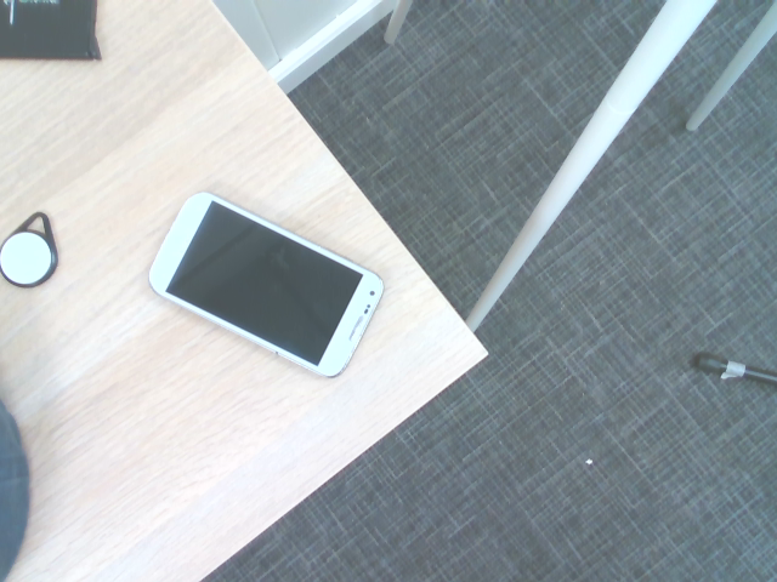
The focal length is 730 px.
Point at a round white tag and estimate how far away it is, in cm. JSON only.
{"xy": [24, 254], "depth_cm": 41.4}
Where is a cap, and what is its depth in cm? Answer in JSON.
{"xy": [7, 486], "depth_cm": 39.1}
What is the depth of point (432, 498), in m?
1.09
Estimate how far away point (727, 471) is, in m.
1.09
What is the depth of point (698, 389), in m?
1.10
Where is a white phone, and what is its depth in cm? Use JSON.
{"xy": [268, 283], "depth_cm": 40.6}
